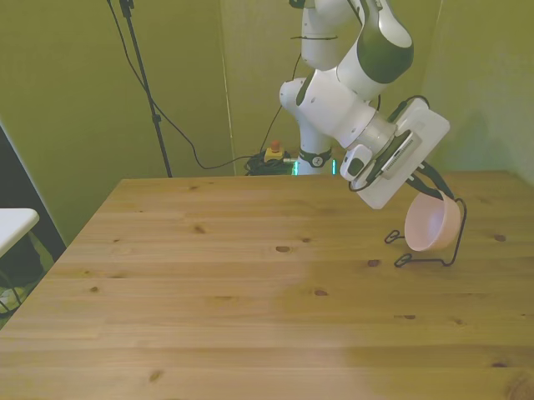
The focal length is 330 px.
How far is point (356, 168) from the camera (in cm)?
58.8
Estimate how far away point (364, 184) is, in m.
0.607
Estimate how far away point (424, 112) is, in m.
0.568
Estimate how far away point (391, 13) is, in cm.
56.5
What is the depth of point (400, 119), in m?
0.588
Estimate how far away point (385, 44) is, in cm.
51.6
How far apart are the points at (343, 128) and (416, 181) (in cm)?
17.1
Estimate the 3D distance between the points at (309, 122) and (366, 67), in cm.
12.7
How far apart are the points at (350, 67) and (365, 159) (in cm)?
16.1
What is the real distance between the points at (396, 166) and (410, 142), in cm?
4.7
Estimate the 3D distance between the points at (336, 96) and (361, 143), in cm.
9.1
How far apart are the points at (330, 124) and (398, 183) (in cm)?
16.7
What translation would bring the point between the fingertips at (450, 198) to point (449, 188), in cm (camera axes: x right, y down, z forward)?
-1.1, -1.8, -1.5
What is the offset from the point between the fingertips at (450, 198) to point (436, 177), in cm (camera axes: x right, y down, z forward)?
-3.6, -3.9, -1.8
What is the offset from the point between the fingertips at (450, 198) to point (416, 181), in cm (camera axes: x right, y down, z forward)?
-7.0, -3.2, -1.3
